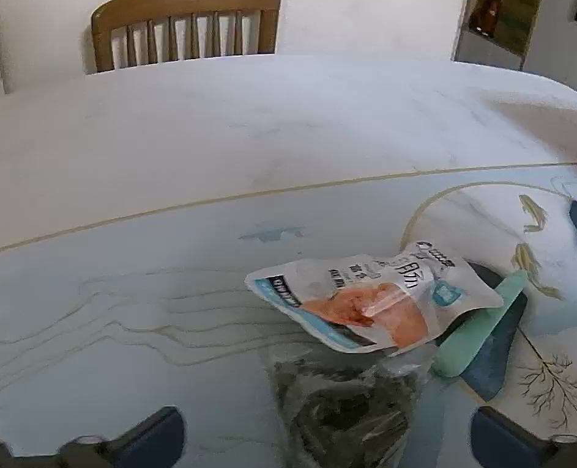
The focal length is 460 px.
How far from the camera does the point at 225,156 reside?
33.0 centimetres

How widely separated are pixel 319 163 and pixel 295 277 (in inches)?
5.25

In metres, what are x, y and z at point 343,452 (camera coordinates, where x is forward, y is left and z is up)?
(0.135, -0.017, -0.070)

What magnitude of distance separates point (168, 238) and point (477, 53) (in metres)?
3.12

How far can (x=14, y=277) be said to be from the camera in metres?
0.22

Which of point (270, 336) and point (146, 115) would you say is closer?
point (270, 336)

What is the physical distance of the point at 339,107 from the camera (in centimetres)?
41.8

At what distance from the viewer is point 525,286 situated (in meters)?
0.24

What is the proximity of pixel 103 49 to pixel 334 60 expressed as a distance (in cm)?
61.6

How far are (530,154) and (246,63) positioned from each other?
0.32m

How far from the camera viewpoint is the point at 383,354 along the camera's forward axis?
173mm

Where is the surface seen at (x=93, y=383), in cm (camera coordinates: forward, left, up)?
(17.5, 8.4, -6.1)

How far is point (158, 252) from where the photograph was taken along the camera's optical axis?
24.3 cm

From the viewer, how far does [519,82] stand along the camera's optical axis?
1.948ft

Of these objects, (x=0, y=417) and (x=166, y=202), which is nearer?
(x=0, y=417)

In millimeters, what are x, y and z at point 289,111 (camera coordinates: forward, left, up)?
(400, 0, 110)

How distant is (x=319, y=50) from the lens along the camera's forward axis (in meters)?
1.21

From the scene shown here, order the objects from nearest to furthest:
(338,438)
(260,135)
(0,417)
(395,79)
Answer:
(338,438)
(0,417)
(260,135)
(395,79)

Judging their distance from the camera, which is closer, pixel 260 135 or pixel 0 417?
pixel 0 417

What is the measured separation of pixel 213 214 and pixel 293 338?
105 millimetres

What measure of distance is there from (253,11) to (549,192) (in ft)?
3.04

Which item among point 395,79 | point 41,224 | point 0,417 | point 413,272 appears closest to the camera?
point 0,417

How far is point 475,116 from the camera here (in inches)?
17.50
